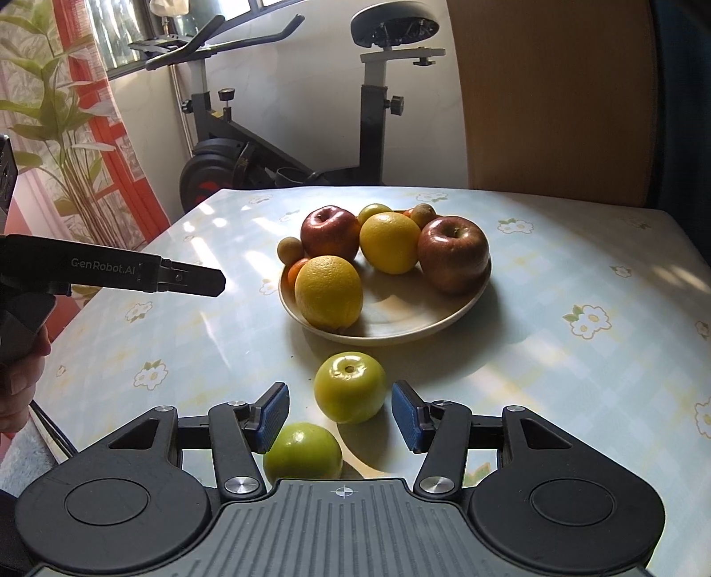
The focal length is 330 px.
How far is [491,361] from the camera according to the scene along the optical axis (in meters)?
0.23

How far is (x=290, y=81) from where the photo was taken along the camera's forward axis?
0.99 meters

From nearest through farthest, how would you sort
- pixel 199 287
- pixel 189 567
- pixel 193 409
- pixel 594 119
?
pixel 189 567 → pixel 199 287 → pixel 193 409 → pixel 594 119

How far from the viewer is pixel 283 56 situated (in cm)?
92.4

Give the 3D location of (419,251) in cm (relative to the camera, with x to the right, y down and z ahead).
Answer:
(6.6, -5.0, 27.3)

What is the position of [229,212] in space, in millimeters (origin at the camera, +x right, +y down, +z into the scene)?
(-205, -180, 570)

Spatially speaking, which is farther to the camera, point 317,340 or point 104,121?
point 104,121

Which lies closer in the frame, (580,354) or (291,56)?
(580,354)

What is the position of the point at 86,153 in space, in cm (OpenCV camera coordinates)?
(-68.3, -42.1, 61.8)

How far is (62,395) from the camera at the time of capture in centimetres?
30.0

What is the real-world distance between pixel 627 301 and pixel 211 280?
353 millimetres

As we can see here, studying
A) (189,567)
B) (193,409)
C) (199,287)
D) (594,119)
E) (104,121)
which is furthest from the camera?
(104,121)

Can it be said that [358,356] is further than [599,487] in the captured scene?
Yes

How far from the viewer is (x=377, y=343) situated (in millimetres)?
238

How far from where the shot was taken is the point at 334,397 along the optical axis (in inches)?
7.77

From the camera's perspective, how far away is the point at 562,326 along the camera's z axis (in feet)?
0.76

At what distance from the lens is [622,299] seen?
9.03 inches

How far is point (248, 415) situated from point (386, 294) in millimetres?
223

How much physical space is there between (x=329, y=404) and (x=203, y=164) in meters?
1.11

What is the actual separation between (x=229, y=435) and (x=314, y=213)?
0.947 feet

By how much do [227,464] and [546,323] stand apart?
0.26 meters

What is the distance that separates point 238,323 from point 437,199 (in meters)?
0.32

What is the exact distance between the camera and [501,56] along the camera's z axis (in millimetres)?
315
